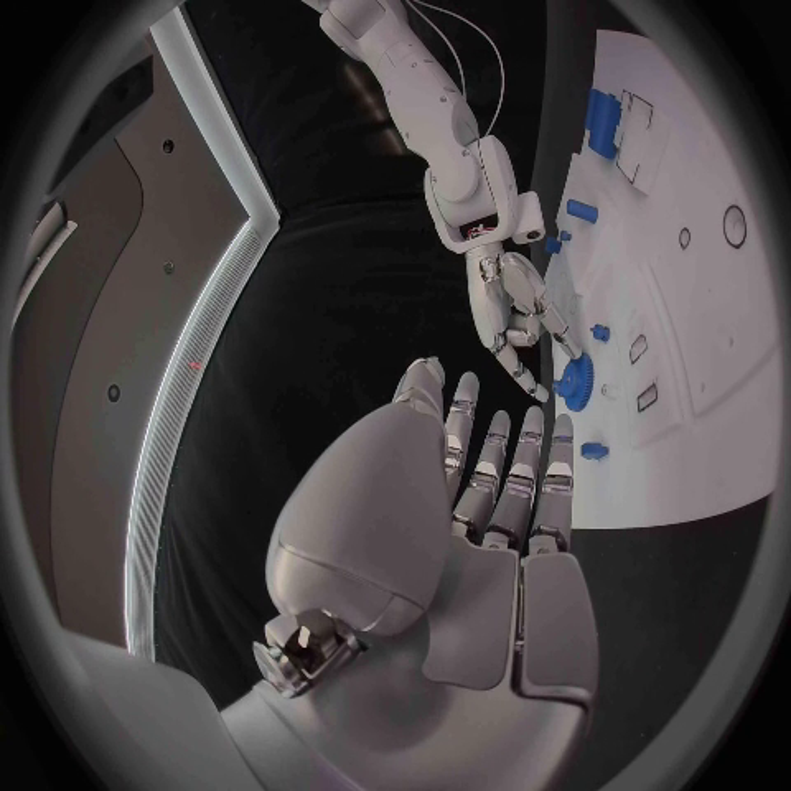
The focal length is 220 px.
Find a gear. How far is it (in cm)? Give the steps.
Position in the image: (579, 384)
Edge pixels: (573, 360), (573, 411)
Size in the image = 411 − 360 = 51 px
Physical size ≈ 5.2 cm
Distance from the camera = focal length × physical size ÷ size in the image = 220 × 5.2 ÷ 51 = 22.4 cm
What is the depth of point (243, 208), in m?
1.079
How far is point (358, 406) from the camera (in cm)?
68.0
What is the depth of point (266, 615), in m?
0.562
